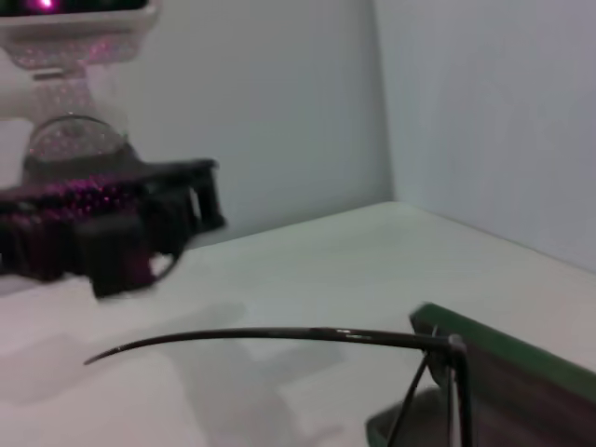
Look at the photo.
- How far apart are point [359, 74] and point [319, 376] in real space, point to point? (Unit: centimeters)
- 49.8 cm
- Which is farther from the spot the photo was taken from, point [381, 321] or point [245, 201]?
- Point [245, 201]
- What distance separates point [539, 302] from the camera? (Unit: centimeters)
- 53.6 cm
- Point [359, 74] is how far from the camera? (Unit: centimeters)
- 81.8 cm
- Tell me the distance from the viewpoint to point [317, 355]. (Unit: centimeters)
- 49.5 cm
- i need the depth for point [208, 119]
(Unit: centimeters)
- 74.9 cm
